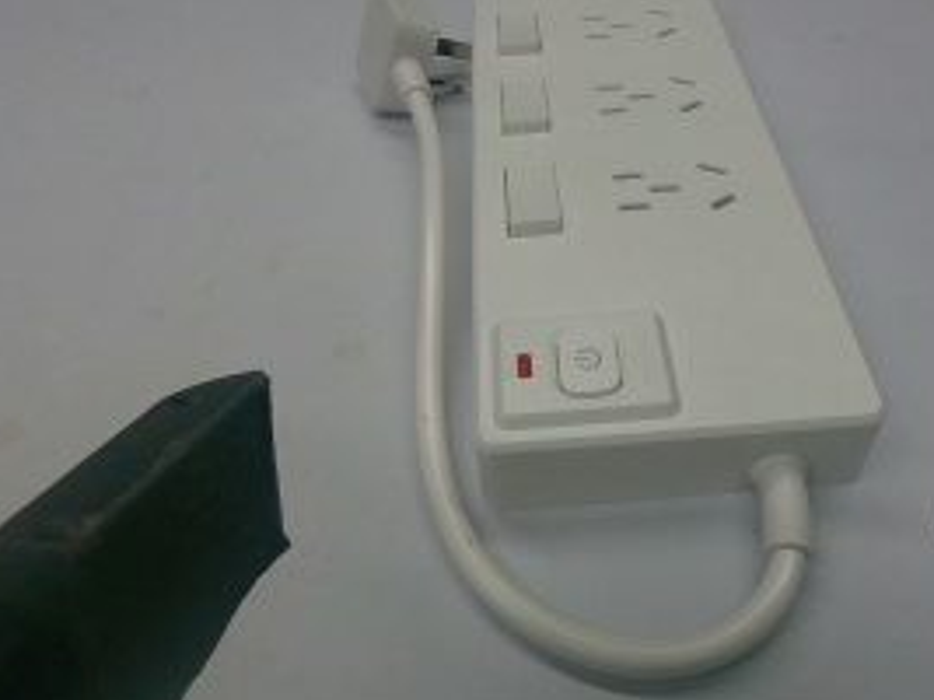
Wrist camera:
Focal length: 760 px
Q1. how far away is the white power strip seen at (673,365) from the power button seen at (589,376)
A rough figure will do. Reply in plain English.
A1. The Euclidean distance from the power button seen at (589,376) to the white power strip seen at (673,365) measures 2cm.

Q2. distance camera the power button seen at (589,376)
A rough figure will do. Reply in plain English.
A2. The power button seen at (589,376) appears at a camera distance of 16cm.

